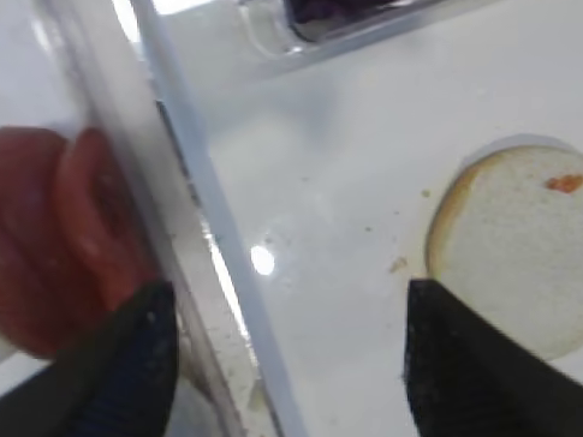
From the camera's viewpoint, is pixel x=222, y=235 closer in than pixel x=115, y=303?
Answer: Nope
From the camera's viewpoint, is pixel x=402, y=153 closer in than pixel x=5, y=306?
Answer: Nope
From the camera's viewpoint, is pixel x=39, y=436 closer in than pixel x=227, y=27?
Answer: Yep
